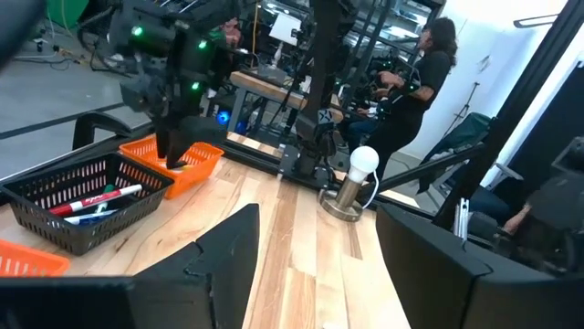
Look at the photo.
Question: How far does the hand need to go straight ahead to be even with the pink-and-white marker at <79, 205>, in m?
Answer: Looks like 0.234 meters.

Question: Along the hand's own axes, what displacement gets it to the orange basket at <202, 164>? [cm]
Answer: Move 17.1 centimeters left, 11.6 centimeters down and 38.7 centimeters forward.

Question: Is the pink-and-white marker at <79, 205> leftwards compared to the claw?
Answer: Yes.

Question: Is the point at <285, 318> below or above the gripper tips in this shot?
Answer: In the shot, the point at <285, 318> is below the gripper tips.

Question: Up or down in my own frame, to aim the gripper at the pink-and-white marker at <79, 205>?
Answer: Go down.

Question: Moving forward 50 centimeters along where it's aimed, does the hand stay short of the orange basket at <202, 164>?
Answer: No.

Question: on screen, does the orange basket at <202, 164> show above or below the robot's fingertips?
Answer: The orange basket at <202, 164> appears above the robot's fingertips in the image.

